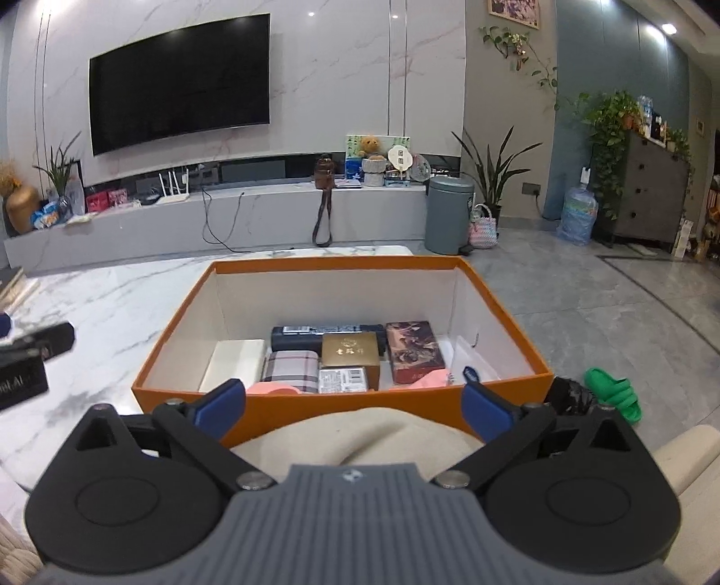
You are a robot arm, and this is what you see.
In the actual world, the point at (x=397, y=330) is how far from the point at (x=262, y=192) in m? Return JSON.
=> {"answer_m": 1.61}
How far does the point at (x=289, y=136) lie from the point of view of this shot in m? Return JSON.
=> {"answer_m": 1.83}
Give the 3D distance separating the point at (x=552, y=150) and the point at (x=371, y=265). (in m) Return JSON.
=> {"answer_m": 2.43}
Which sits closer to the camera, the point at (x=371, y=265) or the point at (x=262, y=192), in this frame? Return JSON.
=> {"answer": "point at (x=371, y=265)"}
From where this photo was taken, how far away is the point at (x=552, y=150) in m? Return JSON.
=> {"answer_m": 2.01}
